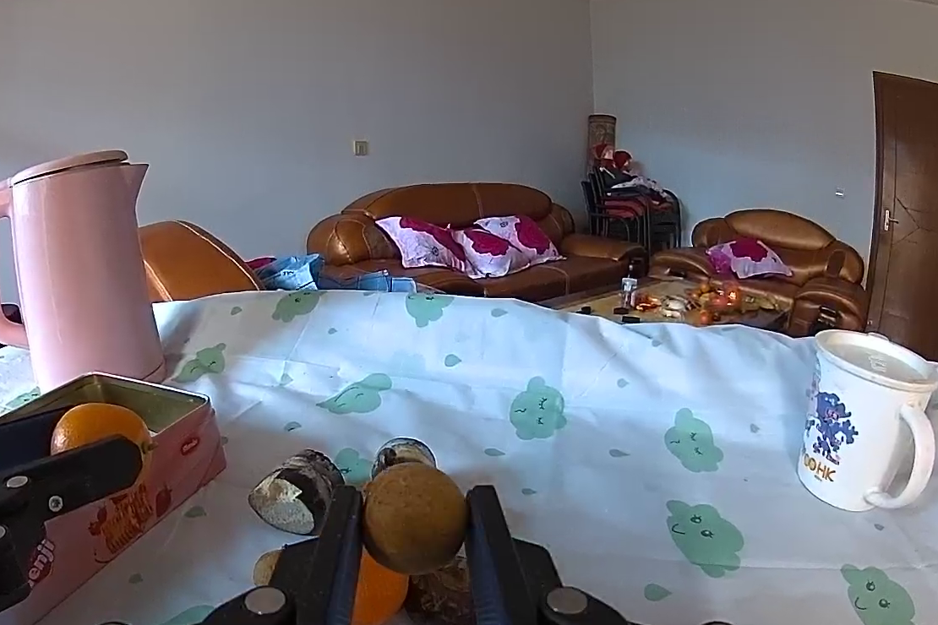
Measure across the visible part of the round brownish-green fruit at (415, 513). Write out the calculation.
True size ≈ 2.5 cm
Edge pixels: (415, 463), (415, 573)
Size in pixels = 573 - 463 = 110 px
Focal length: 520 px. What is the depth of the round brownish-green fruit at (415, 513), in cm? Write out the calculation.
Distance = focal length · true size / size in pixels = 520 · 2.5 / 110 = 11.8 cm
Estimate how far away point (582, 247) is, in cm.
335.4
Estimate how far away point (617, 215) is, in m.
3.712
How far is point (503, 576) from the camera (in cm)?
8.3
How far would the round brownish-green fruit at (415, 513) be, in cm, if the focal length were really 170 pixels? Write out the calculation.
Distance = focal length · true size / size in pixels = 170 · 2.5 / 110 = 3.9 cm
